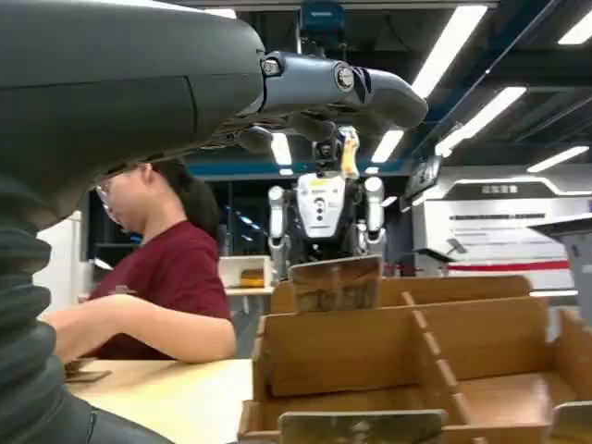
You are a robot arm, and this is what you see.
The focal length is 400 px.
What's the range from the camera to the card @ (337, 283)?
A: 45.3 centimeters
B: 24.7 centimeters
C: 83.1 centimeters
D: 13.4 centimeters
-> B
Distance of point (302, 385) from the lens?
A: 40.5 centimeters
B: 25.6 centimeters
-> B
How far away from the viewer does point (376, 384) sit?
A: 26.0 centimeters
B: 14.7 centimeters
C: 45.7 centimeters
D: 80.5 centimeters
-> A
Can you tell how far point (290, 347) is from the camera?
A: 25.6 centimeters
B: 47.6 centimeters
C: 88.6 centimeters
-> A
